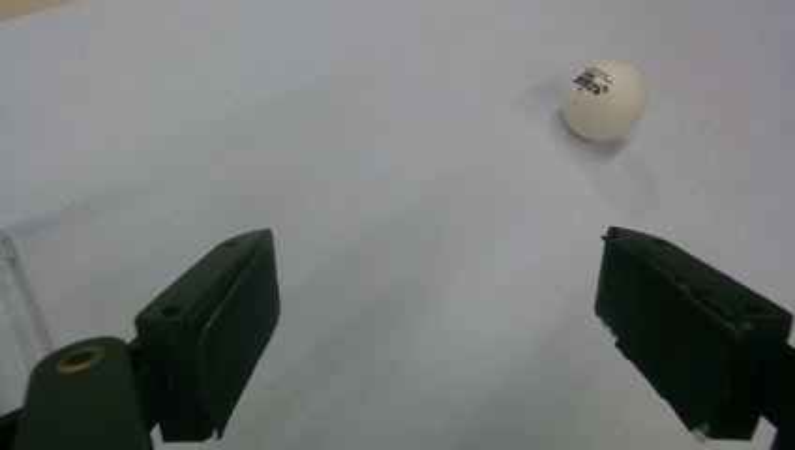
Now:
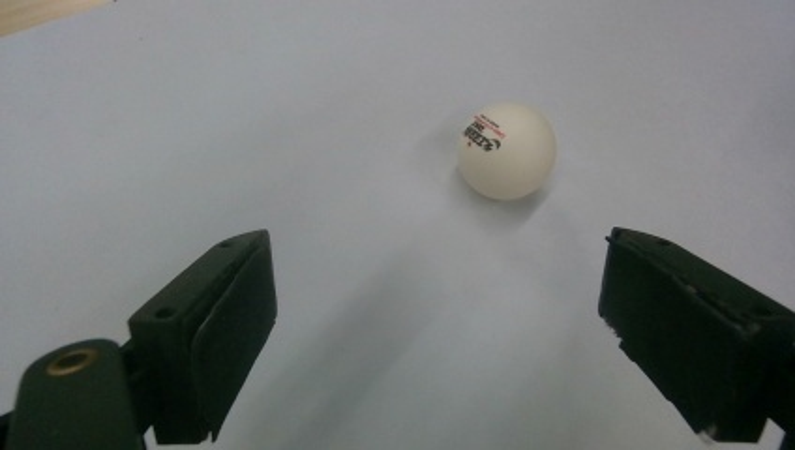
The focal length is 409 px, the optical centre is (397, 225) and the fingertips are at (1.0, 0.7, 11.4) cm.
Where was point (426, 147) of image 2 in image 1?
[532, 94]
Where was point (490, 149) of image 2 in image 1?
[598, 93]
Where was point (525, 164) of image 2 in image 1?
[621, 111]
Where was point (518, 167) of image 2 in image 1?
[614, 113]
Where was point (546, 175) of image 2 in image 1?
[636, 122]
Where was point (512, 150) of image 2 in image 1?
[613, 98]
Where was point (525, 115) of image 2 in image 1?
[628, 71]
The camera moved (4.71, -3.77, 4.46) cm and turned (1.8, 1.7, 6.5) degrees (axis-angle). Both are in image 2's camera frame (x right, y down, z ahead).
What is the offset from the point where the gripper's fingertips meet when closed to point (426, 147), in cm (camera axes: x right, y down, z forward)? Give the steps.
Same point in image 1: (532, 94)
Lens distortion: small
Corrected for the turn = (532, 94) rotated by (-1.8, -1.7, -6.5) degrees = (503, 96)
Parallax in x = 503 - 426 = 77 px
Pixels from centre = 503 - 397 = 106 px
Depth = (focal length × move right - pixels from centre × move ahead) / parallax = (409 × 4.71 - 106 × 4.46) / 77 = (1926.39 - 472.76) / 77 = 1453.63 / 77 = 18.9 cm
Right of the camera = (x - centre x) × depth / focal length = (426 - 397) × 18.9 / 409 = 1.3 cm
Down from the camera = (y - centre y) × depth / focal length = (147 - 225) × 18.9 / 409 = -3.6 cm
Offset = (right, down, depth) - fingertips = (1.3, -3.6, 18.9) - (1.0, 0.7, 11.4) = (0.3, -4.3, 7.5) cm
Between the fingers? no
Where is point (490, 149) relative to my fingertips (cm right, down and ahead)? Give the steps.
Same point in image 1: (598, 93)
Lens distortion: small
Corrected for the turn = (598, 93) rotated by (-1.8, -1.7, -6.5) degrees = (566, 88)
Parallax in x = 566 - 490 = 76 px
Pixels from centre = 566 - 397 = 169 px
Depth = (focal length × move right - pixels from centre × move ahead) / parallax = (409 × 4.71 - 169 × 4.46) / 76 = (1926.39 - 753.74) / 76 = 1172.65 / 76 = 15.4 cm
Right of the camera = (x - centre x) × depth / focal length = (490 - 397) × 15.4 / 409 = 3.5 cm
Down from the camera = (y - centre y) × depth / focal length = (149 - 225) × 15.4 / 409 = -2.9 cm
Offset = (right, down, depth) - fingertips = (3.5, -2.9, 15.4) - (1.0, 0.7, 11.4) = (2.5, -3.6, 4.0) cm
Between the fingers? no
